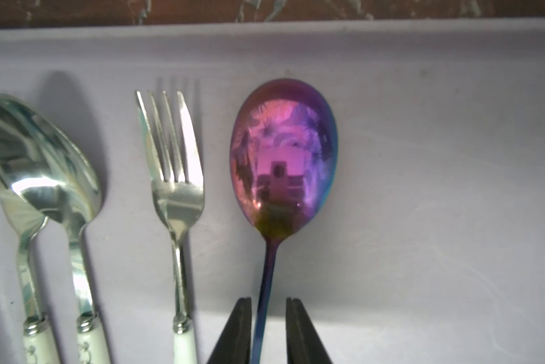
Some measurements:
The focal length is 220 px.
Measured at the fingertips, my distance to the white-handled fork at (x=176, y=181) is 2.6 inches.
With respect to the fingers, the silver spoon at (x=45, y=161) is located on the left.
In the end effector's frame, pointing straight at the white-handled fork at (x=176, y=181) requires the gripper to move up.
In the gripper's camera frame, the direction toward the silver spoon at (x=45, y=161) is up.
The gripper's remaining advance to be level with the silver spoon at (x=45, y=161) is 0.6 inches.
